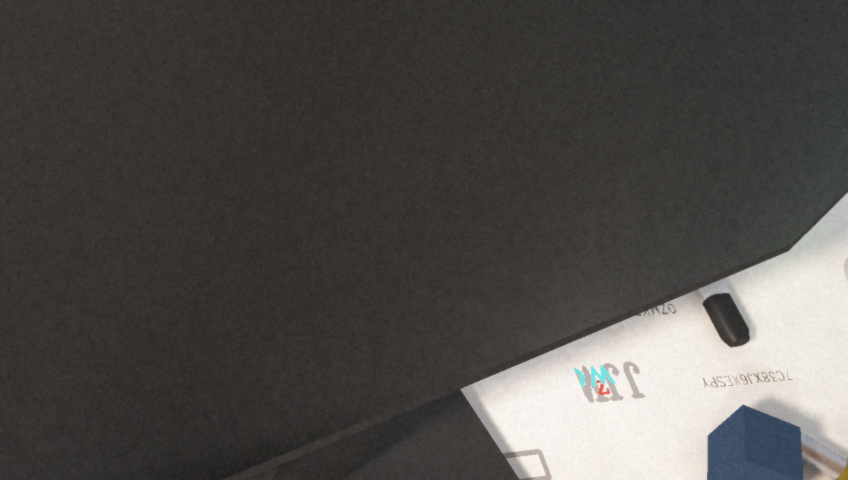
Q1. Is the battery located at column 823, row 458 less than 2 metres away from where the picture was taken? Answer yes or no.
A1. Yes.

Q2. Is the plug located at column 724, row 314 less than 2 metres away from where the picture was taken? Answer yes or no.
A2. Yes.

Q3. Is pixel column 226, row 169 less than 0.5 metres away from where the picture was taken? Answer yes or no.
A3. Yes.

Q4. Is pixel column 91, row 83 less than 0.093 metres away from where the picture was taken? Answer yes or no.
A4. No.

